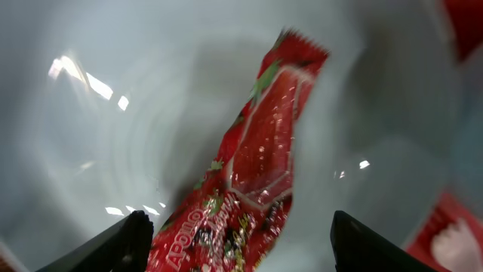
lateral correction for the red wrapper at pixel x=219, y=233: Left: 0.8 centimetres
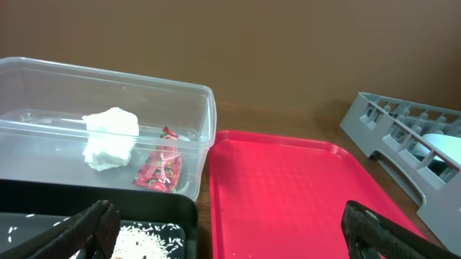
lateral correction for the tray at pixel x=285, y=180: Right: 9.1 centimetres
